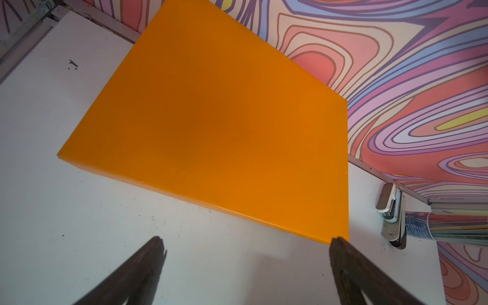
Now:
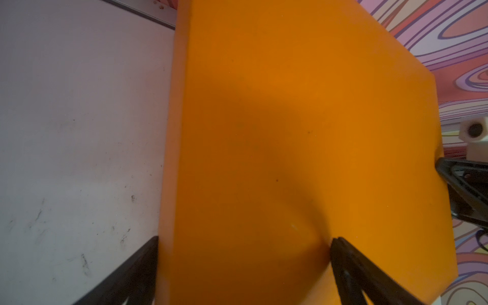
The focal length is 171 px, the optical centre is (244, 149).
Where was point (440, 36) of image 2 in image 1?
[409, 134]
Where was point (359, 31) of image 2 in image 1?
[344, 130]
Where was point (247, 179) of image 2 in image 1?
[293, 172]
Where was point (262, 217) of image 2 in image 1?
[297, 186]
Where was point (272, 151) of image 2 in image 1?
[302, 167]
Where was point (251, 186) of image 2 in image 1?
[294, 175]
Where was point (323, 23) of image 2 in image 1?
[326, 127]
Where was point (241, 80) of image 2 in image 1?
[295, 143]
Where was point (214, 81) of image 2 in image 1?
[287, 142]
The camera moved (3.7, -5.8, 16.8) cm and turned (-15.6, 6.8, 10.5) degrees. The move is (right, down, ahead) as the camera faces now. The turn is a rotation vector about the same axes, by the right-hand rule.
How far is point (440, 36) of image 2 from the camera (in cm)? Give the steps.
Match in image 1: (409, 134)
Lens distortion: small, but non-square pixels can throw off triangulation
Estimated depth ~ 23.8 cm
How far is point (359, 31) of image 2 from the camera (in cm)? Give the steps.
Match in image 1: (344, 130)
Lens distortion: small, but non-square pixels can throw off triangulation
Estimated depth ~ 13.4 cm
